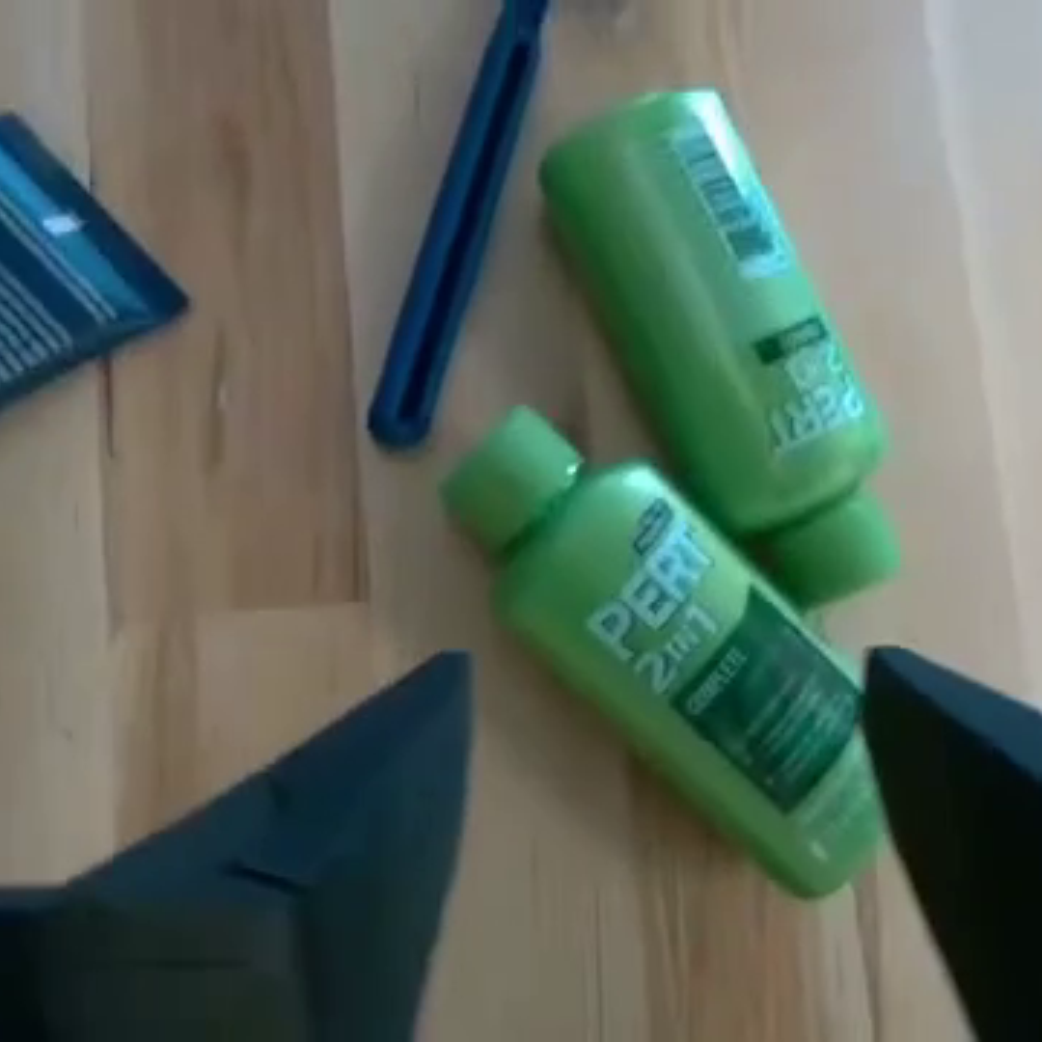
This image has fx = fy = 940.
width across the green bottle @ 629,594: 3.5 centimetres
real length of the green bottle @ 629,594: 9.3 centimetres
